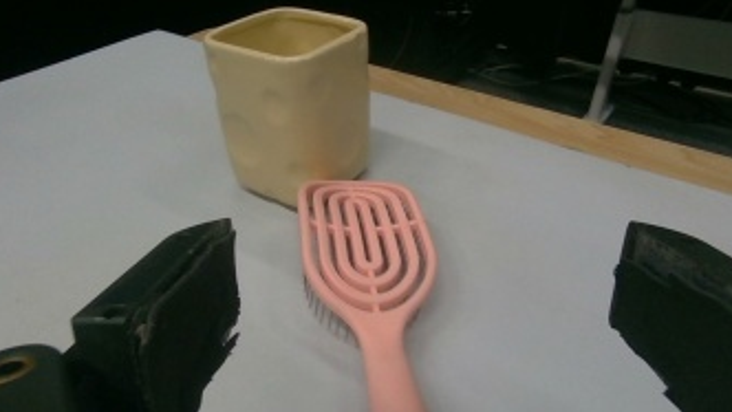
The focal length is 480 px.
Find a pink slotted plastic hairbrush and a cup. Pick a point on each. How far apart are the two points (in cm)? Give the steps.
Pink slotted plastic hairbrush: pixel (369, 252), depth ≈ 26.0 cm
Cup: pixel (294, 131), depth ≈ 28.6 cm
Gap in the image plane ≈ 8.4 cm
Depth gap = 28.6 - 26.0 = 2.6 cm
Total distance = √(gap in the image plane² + depth gap²) = √(8.4² + 2.6²) = 8.8 cm
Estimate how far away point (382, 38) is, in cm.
159.8
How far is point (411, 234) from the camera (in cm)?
26.6
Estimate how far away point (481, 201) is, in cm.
34.1
